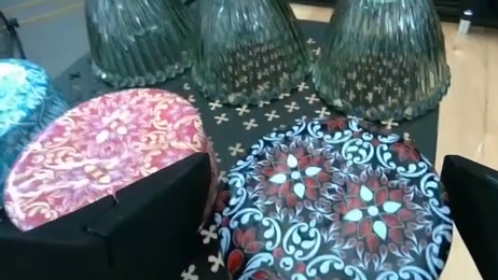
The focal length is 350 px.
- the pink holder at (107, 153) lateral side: left
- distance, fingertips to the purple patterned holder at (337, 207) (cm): 1.9
